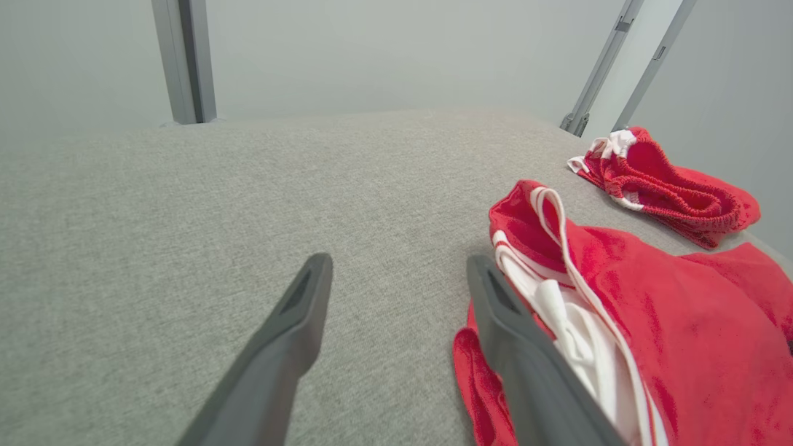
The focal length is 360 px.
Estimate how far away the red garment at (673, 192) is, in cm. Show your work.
Real size ~ 14.5 cm
Opposite edges: (593, 142), (738, 233)
Size in the image = sqrt((738 - 593)**2 + (233 - 142)**2) = 171 px
Distance = focal length * real size / size in the image = 360 * 14.5 / 171 = 30.5 cm
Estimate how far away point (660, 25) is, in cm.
95.7
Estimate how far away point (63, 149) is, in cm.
23.8
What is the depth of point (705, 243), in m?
0.303
